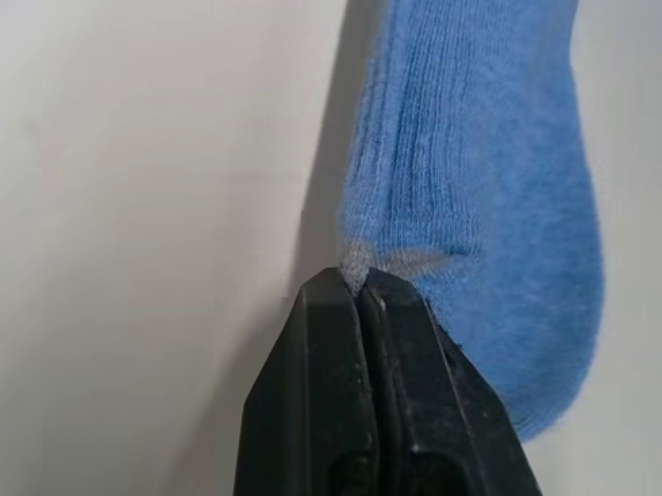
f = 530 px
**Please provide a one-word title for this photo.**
Grasp

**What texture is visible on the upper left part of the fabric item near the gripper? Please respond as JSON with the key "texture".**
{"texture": "ribbed knit"}

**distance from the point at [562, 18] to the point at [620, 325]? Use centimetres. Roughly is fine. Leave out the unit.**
9

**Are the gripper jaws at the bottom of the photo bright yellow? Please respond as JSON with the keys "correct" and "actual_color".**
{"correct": false, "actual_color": "black"}

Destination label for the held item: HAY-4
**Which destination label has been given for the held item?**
The destination label given for the held item is HAY-4.

